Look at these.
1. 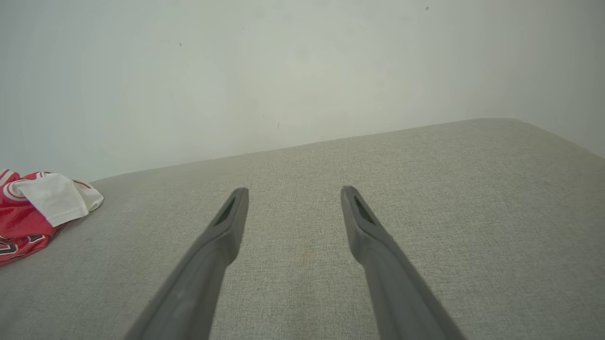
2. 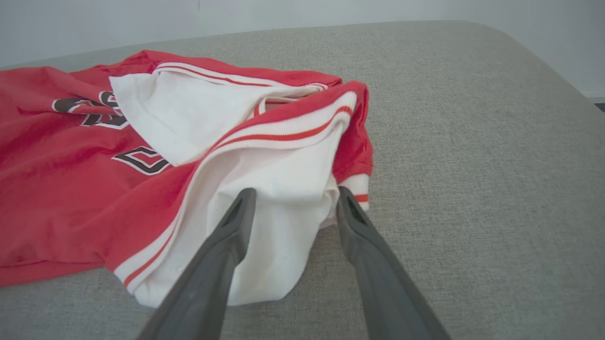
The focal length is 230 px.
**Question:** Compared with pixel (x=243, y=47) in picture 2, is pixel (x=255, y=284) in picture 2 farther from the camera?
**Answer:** no

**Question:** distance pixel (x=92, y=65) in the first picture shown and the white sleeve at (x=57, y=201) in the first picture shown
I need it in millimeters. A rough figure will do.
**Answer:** about 460 mm

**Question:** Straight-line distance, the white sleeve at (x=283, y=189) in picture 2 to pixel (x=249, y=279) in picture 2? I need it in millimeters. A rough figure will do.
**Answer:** about 53 mm

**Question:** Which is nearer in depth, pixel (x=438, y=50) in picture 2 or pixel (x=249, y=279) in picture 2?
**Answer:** pixel (x=249, y=279) in picture 2

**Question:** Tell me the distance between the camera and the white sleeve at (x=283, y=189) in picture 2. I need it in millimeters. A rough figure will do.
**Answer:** about 108 mm

